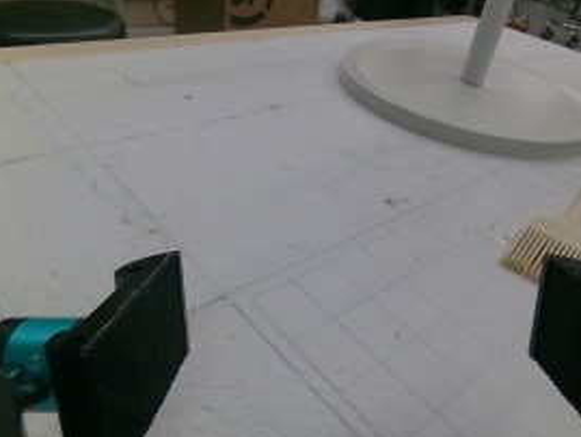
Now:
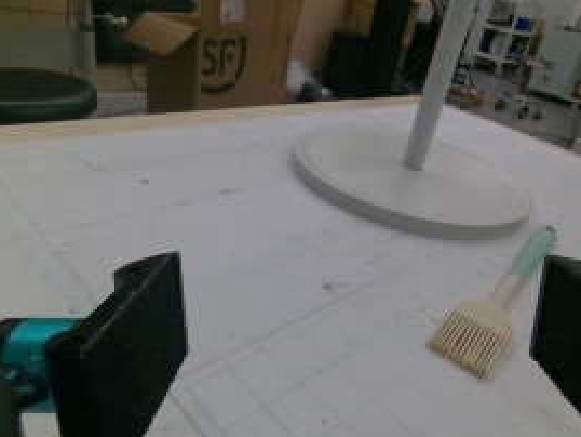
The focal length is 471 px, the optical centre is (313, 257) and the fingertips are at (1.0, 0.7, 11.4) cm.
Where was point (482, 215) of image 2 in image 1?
[551, 132]
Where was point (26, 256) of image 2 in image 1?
[74, 167]
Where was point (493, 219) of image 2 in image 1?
[563, 137]
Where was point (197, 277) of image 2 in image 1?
[251, 191]
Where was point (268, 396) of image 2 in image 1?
[337, 309]
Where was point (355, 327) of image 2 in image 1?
[422, 243]
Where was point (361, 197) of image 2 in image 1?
[420, 113]
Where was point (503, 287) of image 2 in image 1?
[579, 205]
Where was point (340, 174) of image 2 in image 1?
[395, 90]
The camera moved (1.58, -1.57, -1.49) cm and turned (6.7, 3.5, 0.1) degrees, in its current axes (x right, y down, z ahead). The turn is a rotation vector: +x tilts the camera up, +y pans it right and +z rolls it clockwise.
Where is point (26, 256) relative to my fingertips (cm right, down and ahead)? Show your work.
Same point in image 1: (74, 167)
Lens distortion: small
With the camera's turn undone = (74, 167) rotated by (-6.7, -3.5, -0.1) degrees = (41, 222)
Shift in y = 222 - 256 = -34 px
Pixels from centre = 222 - 257 = -35 px
Depth = (focal length × move down - pixels from centre × move ahead) / shift = (471 × (-1.57) - (-35) × (-1.49)) / (-34) = (-739.47 - 52.15) / (-34) = -791.62 / (-34) = 23.3 cm
Right of the camera = (x - centre x) × depth / focal length = (26 - 313) × 23.3 / 471 = -14.2 cm
Down from the camera = (y - centre y) × depth / focal length = (256 - 257) × 23.3 / 471 = 0.0 cm
From the fingertips = (right, down, depth) - fingertips = (-14.2, 0.0, 23.3) - (1.0, 0.7, 11.4) = (-15.2, -0.7, 11.9) cm
Would the fingertips close on that exact spot? no
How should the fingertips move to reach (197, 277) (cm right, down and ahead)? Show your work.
Same point in image 1: (251, 191)
Lens distortion: small
With the camera's turn undone = (251, 191) rotated by (-6.7, -3.5, -0.1) degrees = (222, 246)
Shift in y = 246 - 277 = -31 px
Pixels from centre = 246 - 257 = -11 px
Depth = (focal length × move down - pixels from centre × move ahead) / shift = (471 × (-1.57) - (-11) × (-1.49)) / (-31) = (-739.47 - 16.39) / (-31) = -755.86 / (-31) = 24.4 cm
Right of the camera = (x - centre x) × depth / focal length = (197 - 313) × 24.4 / 471 = -6.0 cm
Down from the camera = (y - centre y) × depth / focal length = (277 - 257) × 24.4 / 471 = 1.0 cm
From the fingertips = (right, down, depth) - fingertips = (-6.0, 1.0, 24.4) - (1.0, 0.7, 11.4) = (-7.0, 0.3, 13.0) cm
Would the fingertips close on that exact spot? no
